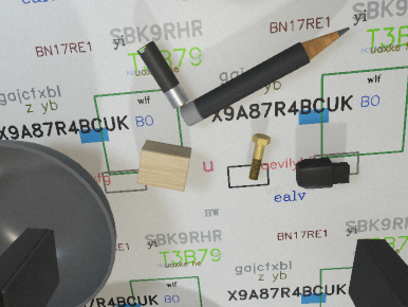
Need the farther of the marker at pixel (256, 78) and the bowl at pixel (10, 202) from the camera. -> the bowl
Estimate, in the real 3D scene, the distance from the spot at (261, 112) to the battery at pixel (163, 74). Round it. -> 8 cm
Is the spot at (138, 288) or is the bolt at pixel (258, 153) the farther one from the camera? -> the spot at (138, 288)
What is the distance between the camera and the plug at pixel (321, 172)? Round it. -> 29 cm
